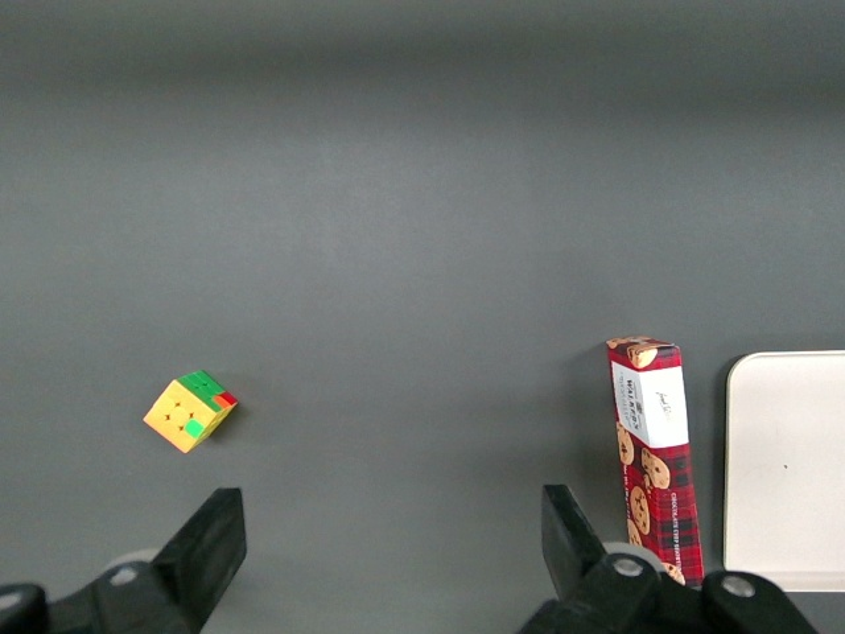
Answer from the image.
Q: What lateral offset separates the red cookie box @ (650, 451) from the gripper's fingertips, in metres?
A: 0.221 m right
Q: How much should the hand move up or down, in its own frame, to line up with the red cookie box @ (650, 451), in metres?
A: 0.116 m down
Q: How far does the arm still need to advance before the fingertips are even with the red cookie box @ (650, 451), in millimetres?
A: 293 mm
